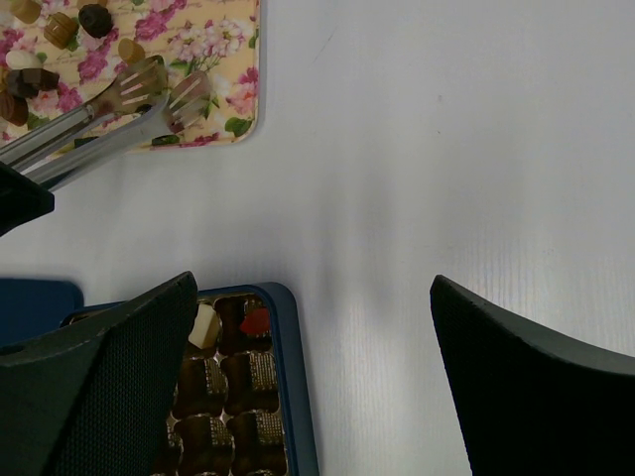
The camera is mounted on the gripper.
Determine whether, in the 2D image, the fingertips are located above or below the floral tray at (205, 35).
Below

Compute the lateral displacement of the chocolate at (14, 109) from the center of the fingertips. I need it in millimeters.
Left 303 millimeters

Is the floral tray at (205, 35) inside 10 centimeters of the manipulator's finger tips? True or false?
False

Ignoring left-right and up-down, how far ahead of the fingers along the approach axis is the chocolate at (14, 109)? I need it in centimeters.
26.2 centimeters

